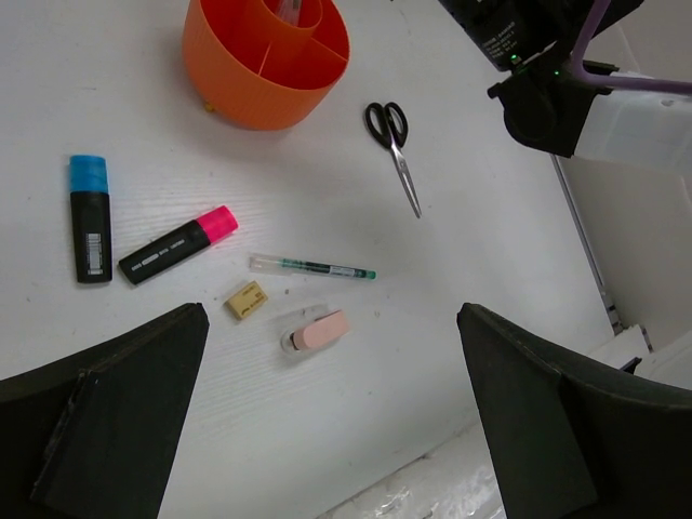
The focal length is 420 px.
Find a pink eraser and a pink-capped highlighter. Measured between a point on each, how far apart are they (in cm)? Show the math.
Pink eraser: at (332, 327), depth ≈ 39.7 cm
Pink-capped highlighter: at (200, 233), depth ≈ 37.1 cm
Gap in the image plane ≈ 14.4 cm
Depth gap = 39.7 - 37.1 = 2.6 cm
Distance = √(gap in the image plane² + depth gap²) = √(14.4² + 2.6²) = 14.6 cm
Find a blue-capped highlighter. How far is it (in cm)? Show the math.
Pixel: (90, 200)
Edge pixels: (87, 156), (93, 283)
Apparent span = √((93 - 87)² + (283 - 156)²) = 127 px
Physical span ≈ 10.3 cm
Distance from the camera = focal length · physical span / apparent span = 420 · 10.3 / 127 = 34.1 cm
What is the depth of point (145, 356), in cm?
10.6
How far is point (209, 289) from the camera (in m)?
0.379
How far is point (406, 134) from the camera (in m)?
0.557
